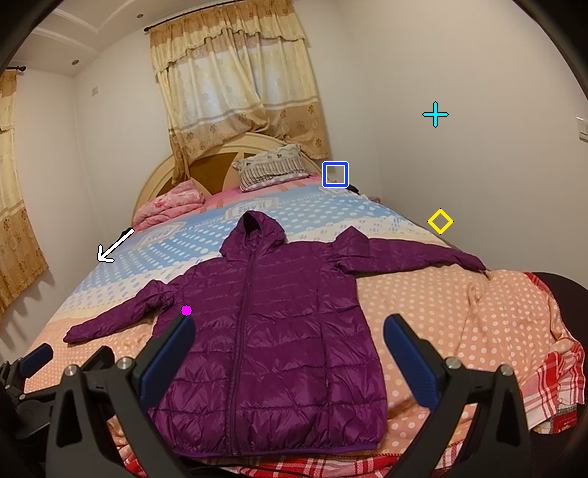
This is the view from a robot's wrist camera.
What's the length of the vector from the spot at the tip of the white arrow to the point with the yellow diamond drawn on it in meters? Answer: 3.07 m
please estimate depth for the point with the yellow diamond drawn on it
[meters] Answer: 1.35 m
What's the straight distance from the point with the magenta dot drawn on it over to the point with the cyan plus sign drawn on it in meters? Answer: 1.65 m
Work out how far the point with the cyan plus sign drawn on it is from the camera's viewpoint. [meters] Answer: 1.01 m
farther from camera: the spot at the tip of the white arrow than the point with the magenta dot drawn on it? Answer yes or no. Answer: yes
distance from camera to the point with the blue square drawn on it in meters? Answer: 1.98 m
